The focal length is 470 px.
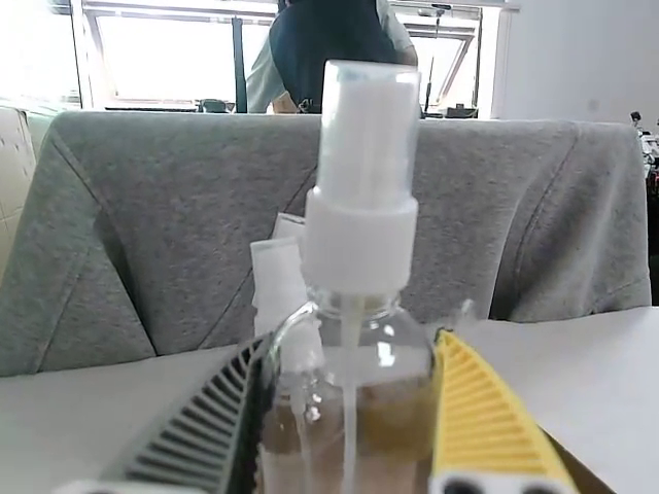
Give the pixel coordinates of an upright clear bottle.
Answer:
(345, 413)

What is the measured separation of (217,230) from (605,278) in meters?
0.343

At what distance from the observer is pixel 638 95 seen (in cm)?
223.2

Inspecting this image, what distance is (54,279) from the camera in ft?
1.081

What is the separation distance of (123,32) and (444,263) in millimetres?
2301

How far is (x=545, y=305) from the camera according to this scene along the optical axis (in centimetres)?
41.6

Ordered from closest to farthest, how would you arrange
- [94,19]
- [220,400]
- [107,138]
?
[220,400] < [107,138] < [94,19]

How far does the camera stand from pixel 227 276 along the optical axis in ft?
1.214

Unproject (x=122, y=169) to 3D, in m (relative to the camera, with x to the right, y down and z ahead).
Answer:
(-0.142, -0.052, 0.336)

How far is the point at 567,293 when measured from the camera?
1.356 feet

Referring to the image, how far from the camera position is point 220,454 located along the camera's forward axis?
0.081m

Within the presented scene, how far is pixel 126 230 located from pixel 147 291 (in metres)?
0.050

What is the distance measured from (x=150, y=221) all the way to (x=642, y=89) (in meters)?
2.599

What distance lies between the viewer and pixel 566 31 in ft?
7.260

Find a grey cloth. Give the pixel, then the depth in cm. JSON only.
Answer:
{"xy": [135, 237], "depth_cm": 34.9}

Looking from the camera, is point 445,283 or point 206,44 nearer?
point 445,283

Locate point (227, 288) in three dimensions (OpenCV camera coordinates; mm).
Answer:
(-74, 37, 371)

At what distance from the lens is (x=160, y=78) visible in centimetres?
227.0

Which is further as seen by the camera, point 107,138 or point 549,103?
point 549,103
